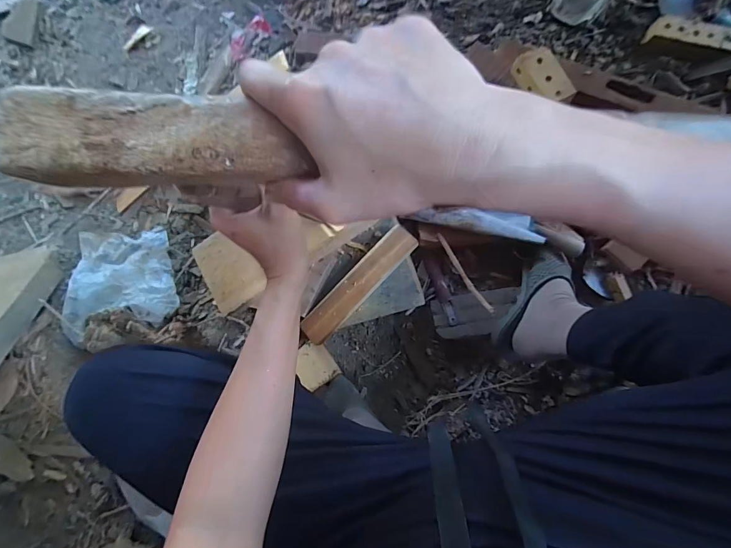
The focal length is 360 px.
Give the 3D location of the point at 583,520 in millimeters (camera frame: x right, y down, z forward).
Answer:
(184, 209, 311)

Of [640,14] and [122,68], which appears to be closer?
[640,14]

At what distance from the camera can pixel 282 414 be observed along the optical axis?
1.043ft

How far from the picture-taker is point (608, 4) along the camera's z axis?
0.68 meters

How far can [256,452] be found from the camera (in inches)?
11.44

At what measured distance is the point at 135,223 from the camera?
760mm

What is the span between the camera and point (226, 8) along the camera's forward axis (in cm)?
81.6

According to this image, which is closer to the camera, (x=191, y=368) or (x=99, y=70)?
(x=191, y=368)

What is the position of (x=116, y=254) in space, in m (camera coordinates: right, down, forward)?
(-0.513, -0.039, 0.730)

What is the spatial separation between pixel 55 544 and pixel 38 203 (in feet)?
2.28

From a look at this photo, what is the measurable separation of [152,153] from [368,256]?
1.193 ft

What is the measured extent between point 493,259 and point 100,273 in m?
0.76

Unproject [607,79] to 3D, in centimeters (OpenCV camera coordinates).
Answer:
(42.3, -34.0, 63.4)

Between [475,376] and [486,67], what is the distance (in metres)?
0.56

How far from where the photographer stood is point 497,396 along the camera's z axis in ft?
2.09

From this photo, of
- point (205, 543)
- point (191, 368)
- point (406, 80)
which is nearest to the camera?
point (406, 80)

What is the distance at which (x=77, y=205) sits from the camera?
2.546ft

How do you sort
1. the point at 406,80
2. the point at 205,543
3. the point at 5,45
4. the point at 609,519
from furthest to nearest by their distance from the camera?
1. the point at 5,45
2. the point at 609,519
3. the point at 205,543
4. the point at 406,80

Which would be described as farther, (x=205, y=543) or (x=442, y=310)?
(x=442, y=310)

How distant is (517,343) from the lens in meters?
0.57

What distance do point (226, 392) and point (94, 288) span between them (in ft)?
1.76

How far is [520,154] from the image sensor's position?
13.7 centimetres

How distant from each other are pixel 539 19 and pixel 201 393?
0.87 m
